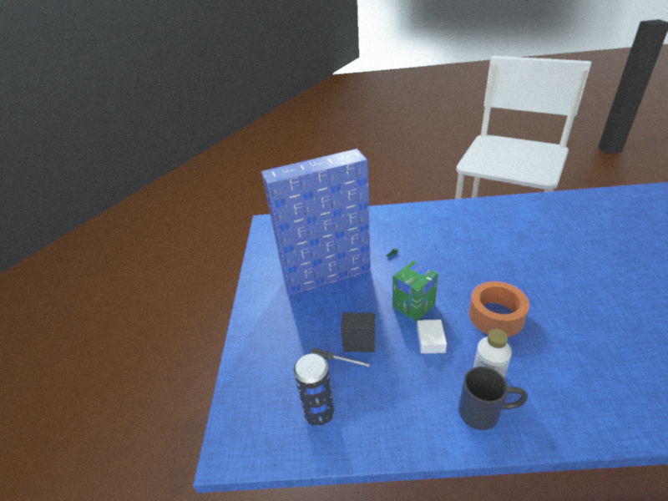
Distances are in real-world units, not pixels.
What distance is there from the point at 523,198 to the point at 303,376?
0.87 metres

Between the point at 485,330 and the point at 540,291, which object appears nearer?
the point at 485,330

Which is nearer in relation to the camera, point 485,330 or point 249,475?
point 249,475

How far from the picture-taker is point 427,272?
84.5cm

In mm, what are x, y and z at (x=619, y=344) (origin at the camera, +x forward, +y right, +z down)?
(784, 534, 175)

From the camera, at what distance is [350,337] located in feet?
2.60

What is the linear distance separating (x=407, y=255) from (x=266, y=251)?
358mm

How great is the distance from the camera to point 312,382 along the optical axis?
62.2 centimetres

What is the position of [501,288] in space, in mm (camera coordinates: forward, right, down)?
(858, 342, 78)

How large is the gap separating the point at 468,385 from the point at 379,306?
265mm

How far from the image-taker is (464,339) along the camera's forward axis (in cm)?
82.1

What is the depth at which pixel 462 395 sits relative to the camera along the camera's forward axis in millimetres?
673

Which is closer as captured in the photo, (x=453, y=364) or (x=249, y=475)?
(x=249, y=475)

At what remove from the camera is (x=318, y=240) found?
0.89m

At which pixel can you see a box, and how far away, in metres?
[358, 331], 0.779 metres

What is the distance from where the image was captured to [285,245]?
0.87m

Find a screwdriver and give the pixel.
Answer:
(331, 356)

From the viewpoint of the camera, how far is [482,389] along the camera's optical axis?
2.330 feet

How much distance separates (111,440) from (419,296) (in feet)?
4.45
